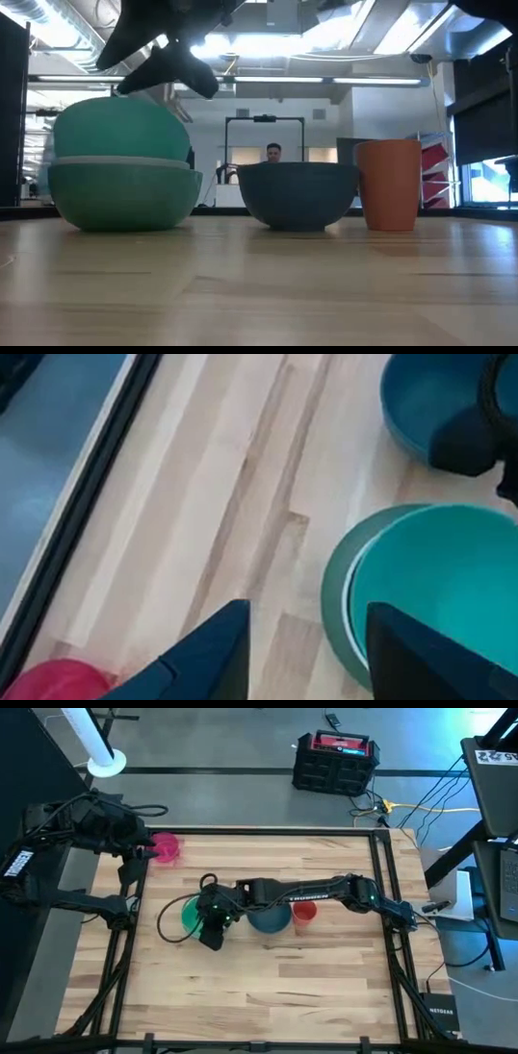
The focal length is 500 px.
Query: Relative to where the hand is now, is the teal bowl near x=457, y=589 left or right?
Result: right
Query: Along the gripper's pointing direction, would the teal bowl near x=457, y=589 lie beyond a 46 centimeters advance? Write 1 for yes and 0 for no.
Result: 0
